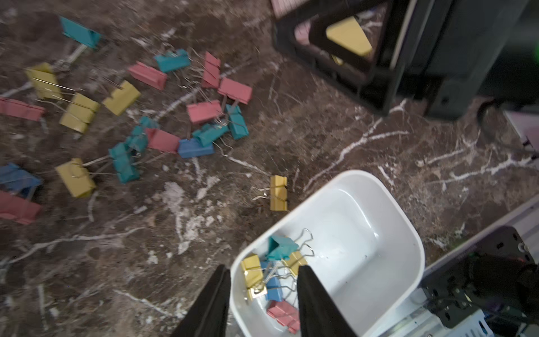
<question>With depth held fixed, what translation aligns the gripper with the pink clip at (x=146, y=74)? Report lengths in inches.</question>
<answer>Left 7.5 inches, up 3.0 inches</answer>
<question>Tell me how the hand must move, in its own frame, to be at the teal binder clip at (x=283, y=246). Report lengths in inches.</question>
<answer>Right 1.0 inches, down 4.4 inches, forward 4.6 inches</answer>
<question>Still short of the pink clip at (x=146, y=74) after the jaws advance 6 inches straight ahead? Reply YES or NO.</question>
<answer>YES</answer>
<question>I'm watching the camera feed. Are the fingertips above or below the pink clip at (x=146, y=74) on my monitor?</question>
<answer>Below</answer>
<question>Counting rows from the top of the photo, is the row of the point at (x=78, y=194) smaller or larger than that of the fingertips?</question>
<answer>Smaller</answer>
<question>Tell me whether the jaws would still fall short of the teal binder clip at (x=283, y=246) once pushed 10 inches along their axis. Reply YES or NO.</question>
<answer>NO</answer>
